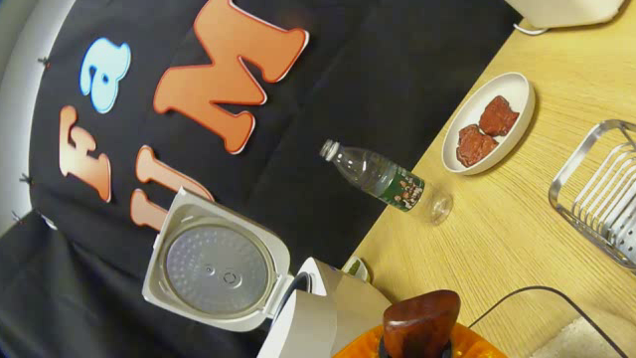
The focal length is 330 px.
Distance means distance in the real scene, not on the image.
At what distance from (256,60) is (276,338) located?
63.7 cm

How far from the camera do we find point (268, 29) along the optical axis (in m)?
0.655

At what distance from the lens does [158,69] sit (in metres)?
0.723

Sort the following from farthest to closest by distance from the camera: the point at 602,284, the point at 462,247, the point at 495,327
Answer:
1. the point at 462,247
2. the point at 495,327
3. the point at 602,284

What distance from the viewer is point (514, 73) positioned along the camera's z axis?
14.92 inches

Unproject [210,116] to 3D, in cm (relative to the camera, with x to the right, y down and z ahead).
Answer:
(-27.9, -17.0, 75.9)

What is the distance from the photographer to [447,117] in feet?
2.241

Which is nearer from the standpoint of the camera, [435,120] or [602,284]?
[602,284]

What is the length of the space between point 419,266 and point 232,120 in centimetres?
56.9

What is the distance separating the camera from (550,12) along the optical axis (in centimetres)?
30.3

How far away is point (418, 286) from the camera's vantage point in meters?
0.411

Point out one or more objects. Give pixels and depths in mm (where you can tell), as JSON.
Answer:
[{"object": "white rice cooker", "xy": [309, 329], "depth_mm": 253}, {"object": "clear plastic bottle", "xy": [384, 180]}, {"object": "white plate", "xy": [491, 123], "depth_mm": 414}, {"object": "dark brown wooden spoon", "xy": [420, 329], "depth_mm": 91}]

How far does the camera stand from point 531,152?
0.317m

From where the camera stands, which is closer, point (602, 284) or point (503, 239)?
point (602, 284)

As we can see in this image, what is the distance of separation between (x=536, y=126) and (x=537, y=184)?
101 millimetres

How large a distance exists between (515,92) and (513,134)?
119mm

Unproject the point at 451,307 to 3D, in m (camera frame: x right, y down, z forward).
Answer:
(0.042, 0.050, 0.093)

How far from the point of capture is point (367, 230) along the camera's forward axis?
83.3 centimetres
